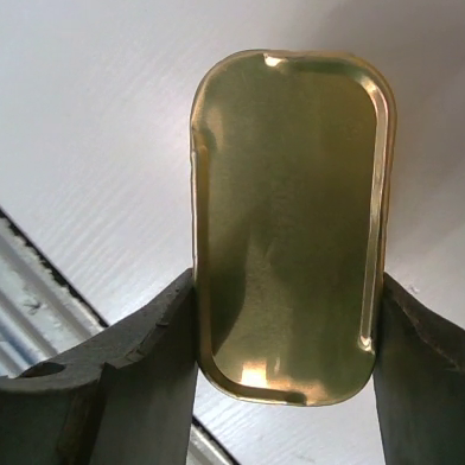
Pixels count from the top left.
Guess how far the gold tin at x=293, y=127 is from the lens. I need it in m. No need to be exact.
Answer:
0.11 metres
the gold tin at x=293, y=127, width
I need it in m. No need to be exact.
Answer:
0.05 metres
